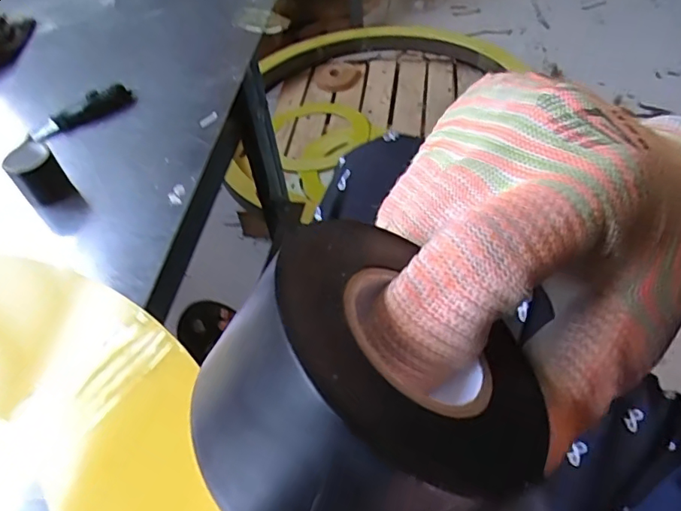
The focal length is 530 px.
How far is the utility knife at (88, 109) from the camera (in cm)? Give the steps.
Edge pixels: (29, 136), (131, 90)
Real size across the line of sight ≈ 11.0 cm
Apparent size = √((131 − 29)² + (136 − 90)²) = 112 px
Depth = focal length × real size ÷ apparent size = 530 × 11.0 ÷ 112 = 52.1 cm
